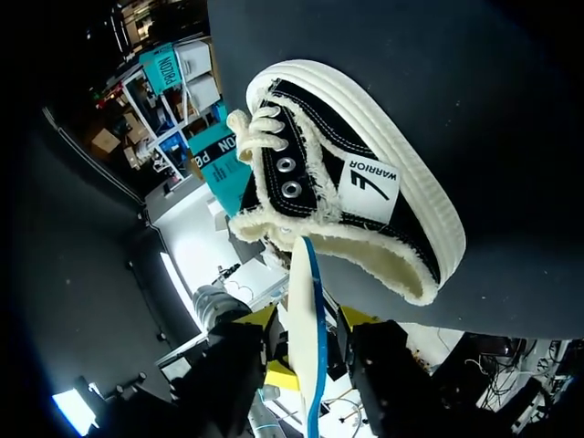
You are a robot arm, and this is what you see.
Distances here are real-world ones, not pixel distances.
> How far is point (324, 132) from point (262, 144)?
4.1 cm
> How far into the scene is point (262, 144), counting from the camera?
11.4 cm
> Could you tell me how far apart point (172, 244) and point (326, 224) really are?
384.8 cm
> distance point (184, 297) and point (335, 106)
356.2 cm
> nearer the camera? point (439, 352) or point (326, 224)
Point (326, 224)
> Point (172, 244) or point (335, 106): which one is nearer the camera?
Point (335, 106)
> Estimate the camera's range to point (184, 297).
272.4 cm
